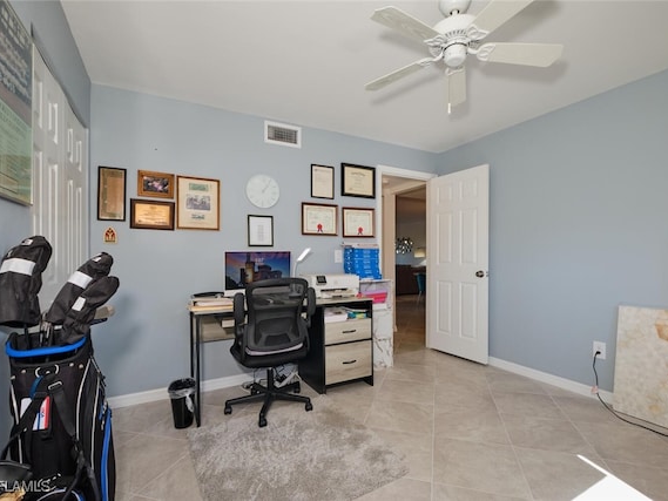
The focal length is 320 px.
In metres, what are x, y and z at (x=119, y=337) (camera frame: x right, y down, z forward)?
(-1.62, 0.66, 2.48)

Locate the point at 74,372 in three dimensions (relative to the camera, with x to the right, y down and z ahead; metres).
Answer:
(-0.89, 0.42, 1.12)

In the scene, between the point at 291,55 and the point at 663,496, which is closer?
the point at 663,496

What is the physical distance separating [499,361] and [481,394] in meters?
0.79

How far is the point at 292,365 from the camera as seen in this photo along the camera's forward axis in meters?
3.07

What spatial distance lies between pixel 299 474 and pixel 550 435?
1600mm

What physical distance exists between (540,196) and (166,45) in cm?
321

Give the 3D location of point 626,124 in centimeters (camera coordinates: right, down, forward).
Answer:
(224, -96, 236)

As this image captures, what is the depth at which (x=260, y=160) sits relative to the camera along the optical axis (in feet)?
9.82

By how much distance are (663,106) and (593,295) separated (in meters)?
1.45

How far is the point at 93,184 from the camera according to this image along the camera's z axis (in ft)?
7.96

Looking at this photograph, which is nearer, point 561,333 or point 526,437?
point 526,437

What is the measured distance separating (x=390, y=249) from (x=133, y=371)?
12.3 ft

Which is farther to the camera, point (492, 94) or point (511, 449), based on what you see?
point (492, 94)

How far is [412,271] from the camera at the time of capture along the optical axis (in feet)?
29.7

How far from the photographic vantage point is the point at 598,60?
81.7 inches

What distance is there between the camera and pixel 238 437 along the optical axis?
205 cm

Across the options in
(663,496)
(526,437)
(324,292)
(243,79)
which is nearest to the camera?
(663,496)

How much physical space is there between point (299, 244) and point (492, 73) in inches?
83.6

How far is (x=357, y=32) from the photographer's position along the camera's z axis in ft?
6.12

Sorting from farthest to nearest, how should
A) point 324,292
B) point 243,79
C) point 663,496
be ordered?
point 324,292
point 243,79
point 663,496

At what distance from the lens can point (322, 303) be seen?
2.65 meters

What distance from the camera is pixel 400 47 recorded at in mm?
1989
